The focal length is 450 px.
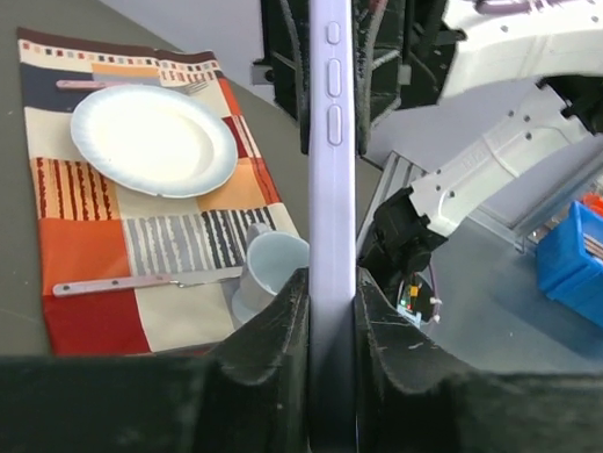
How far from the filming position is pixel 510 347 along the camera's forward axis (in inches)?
26.54

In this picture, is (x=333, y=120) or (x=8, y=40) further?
(x=8, y=40)

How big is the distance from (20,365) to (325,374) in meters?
0.078

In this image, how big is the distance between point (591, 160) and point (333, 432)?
81.8cm

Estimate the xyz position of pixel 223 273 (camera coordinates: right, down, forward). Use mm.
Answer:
(-95, 57, 560)

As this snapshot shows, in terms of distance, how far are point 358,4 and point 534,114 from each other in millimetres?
369

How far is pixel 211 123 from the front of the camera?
2.193 ft

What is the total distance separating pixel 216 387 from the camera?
1.69 inches

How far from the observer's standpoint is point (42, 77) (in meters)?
0.644

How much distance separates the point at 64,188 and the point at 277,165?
0.995 ft

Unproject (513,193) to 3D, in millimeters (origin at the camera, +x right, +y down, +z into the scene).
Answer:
(402, -63, 836)

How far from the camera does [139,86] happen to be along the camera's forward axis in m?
0.654

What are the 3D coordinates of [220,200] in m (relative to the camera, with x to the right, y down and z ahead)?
(-0.109, -0.036, 0.627)

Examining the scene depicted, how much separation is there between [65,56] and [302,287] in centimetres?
71.9

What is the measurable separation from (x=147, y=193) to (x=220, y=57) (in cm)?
42.6

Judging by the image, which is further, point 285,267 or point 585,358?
point 585,358

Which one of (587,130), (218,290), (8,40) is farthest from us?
(8,40)

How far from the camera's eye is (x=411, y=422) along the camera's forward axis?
50 mm

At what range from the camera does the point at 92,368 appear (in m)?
0.035

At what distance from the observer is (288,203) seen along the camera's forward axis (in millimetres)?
678

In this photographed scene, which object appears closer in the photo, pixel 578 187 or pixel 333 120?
pixel 333 120

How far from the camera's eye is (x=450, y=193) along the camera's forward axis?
20.29 inches

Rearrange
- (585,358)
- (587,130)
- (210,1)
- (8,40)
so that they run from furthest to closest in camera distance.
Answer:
(210,1)
(585,358)
(8,40)
(587,130)
